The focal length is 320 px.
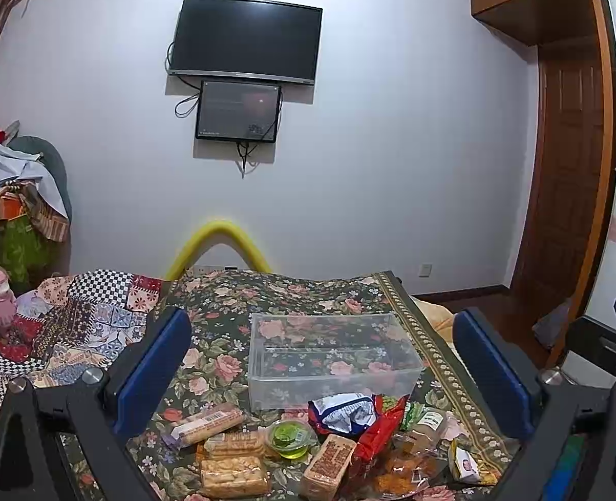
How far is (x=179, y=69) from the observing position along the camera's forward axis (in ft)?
4.01

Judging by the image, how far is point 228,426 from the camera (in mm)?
370

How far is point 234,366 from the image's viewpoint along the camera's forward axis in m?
0.50

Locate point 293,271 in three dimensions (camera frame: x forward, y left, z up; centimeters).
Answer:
(175.4, 8.0, -11.9)

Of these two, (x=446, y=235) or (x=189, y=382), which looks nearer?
(x=189, y=382)

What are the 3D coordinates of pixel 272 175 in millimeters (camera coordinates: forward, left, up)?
(1560, 184, 376)

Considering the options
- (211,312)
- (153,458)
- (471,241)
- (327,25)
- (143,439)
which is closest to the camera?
(153,458)

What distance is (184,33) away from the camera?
1.16 meters

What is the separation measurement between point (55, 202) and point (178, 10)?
1.15 meters

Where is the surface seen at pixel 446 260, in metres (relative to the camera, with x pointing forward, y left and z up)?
(1.993, -0.933, -0.082)

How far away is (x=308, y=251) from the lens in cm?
173.5

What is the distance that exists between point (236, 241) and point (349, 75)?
1064 mm

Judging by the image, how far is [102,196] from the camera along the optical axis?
1.38 meters

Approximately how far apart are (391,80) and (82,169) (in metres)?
1.76

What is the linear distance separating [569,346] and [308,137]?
5.125 ft

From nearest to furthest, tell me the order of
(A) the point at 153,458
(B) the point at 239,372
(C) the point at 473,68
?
(A) the point at 153,458, (B) the point at 239,372, (C) the point at 473,68

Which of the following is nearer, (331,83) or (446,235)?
(331,83)

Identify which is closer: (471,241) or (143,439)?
(143,439)

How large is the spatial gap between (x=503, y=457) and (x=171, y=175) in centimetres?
162.3

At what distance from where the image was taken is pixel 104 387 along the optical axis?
0.222ft

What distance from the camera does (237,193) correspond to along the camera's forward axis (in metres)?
1.55

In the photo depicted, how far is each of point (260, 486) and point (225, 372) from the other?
23.4 centimetres

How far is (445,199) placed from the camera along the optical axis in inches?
72.24
